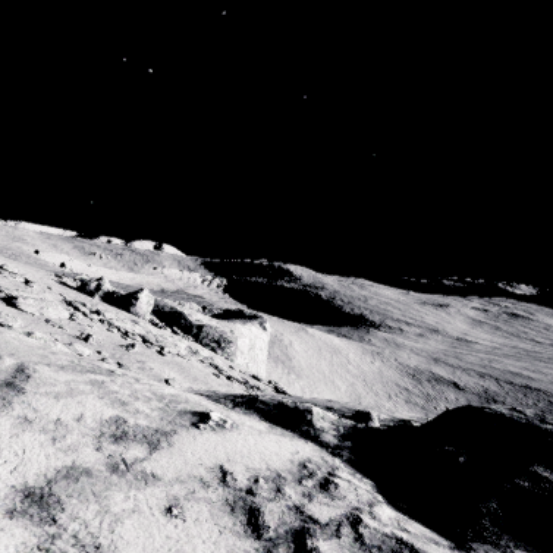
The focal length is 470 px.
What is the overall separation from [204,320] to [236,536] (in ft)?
146

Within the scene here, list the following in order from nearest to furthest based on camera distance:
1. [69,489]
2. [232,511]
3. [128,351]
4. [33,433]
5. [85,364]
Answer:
[69,489] → [232,511] → [33,433] → [85,364] → [128,351]

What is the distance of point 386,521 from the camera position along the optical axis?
6.49 meters

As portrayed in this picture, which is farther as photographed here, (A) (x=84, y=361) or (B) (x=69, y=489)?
(A) (x=84, y=361)

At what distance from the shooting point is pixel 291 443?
855 cm

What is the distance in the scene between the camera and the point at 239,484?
6.50 metres

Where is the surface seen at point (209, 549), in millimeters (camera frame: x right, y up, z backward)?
(-726, -2886, -5146)

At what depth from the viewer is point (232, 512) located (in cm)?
585

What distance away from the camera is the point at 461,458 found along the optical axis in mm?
8585

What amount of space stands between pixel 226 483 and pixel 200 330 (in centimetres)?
4209

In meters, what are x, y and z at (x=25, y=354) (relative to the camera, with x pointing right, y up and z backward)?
(-4.80, -1.48, -8.95)

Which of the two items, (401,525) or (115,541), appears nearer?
(115,541)

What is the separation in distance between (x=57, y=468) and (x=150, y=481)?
111 centimetres

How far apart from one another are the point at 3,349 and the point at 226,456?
15.9 feet

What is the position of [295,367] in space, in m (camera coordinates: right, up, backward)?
(3.02, -15.09, -79.36)

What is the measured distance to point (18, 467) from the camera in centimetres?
547

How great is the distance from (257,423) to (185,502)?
12.3ft

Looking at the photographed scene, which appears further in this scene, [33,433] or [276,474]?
[276,474]

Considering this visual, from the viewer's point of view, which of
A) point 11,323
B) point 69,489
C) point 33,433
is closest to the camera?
point 69,489

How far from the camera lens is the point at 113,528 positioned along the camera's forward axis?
4975mm

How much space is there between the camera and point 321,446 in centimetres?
900

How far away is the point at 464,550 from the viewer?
632 centimetres

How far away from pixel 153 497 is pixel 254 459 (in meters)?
2.02
